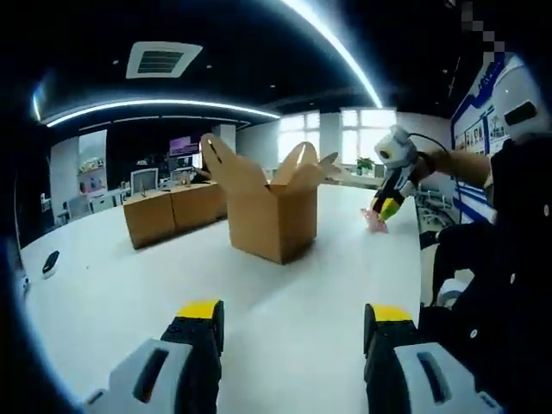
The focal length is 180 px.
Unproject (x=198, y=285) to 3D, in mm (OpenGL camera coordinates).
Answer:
(-98, -70, -170)

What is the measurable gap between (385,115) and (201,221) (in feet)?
15.860

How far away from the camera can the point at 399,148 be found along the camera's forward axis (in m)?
0.283

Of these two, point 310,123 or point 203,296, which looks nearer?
point 203,296

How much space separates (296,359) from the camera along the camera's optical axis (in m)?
0.098

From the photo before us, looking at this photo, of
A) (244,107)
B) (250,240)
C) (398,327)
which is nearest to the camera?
(398,327)

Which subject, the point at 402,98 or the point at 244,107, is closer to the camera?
the point at 402,98

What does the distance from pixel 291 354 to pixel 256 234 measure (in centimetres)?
15.0

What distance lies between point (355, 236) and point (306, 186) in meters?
0.139

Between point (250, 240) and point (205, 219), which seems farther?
point (205, 219)

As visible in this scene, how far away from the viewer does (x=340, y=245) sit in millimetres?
268

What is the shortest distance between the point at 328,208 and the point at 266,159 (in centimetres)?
552.5

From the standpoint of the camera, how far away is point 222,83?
253.5 cm

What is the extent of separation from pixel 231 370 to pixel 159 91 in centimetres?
394.9

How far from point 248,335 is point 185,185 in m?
0.346

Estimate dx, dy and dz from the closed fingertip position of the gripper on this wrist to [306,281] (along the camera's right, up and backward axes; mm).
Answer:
(21, -14, -61)

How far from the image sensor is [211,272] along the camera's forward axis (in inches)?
7.77

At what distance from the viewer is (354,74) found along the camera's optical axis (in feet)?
7.402

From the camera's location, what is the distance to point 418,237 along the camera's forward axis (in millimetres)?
285

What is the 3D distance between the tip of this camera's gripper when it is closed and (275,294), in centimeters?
4.8

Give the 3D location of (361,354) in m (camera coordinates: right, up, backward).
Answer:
(0.051, -0.093, -0.096)

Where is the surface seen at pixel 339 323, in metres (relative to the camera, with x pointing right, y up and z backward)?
(0.041, -0.083, -0.129)

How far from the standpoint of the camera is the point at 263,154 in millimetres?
5612

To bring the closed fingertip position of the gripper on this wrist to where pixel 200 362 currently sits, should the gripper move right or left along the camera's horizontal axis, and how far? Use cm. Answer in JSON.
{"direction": "left", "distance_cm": 3.3}

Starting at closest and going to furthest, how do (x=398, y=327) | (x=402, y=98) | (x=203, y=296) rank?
1. (x=398, y=327)
2. (x=203, y=296)
3. (x=402, y=98)

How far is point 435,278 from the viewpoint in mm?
726

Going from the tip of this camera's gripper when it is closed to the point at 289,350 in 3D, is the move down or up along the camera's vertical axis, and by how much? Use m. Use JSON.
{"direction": "down", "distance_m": 0.041}
